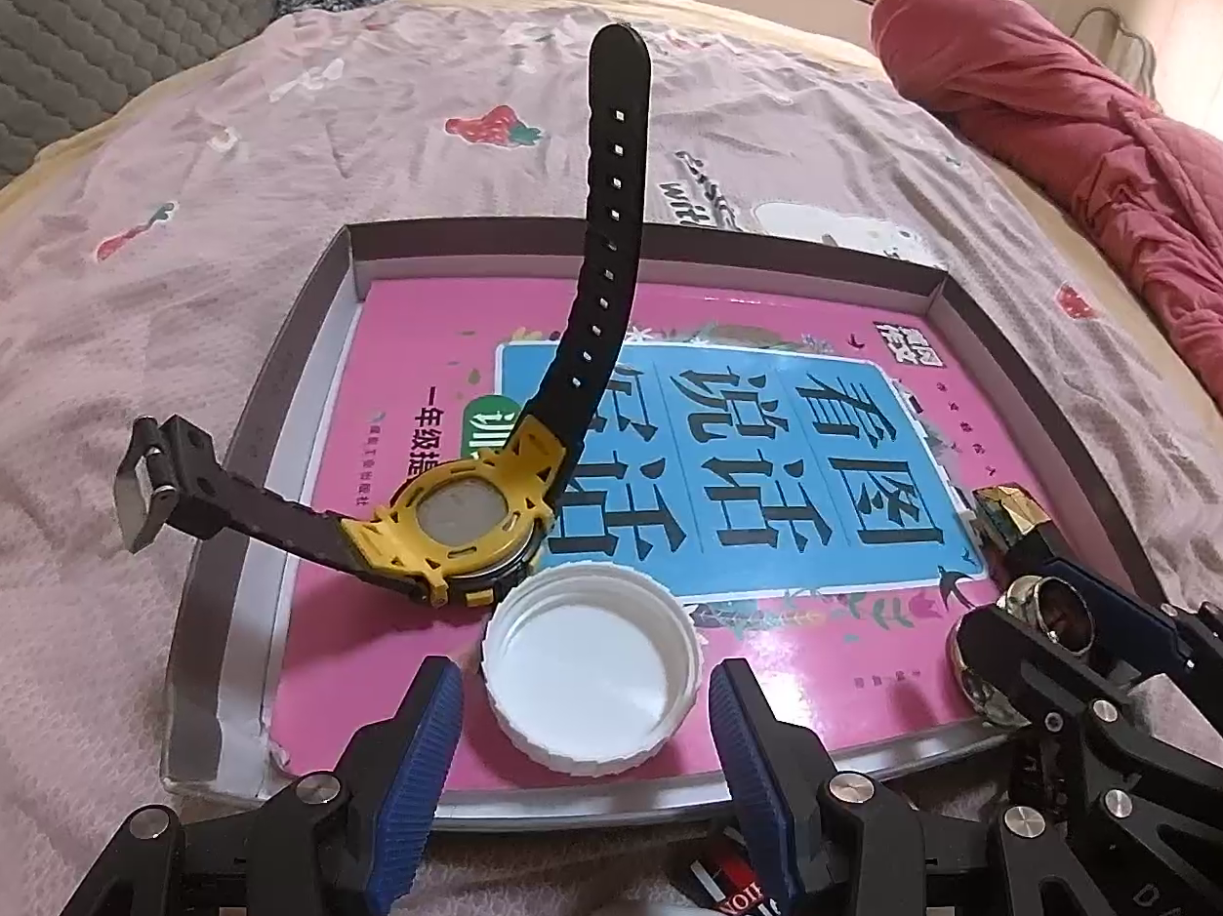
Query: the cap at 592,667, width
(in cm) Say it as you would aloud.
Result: Five centimetres.
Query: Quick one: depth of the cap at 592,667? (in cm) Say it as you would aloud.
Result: Fourteen centimetres.
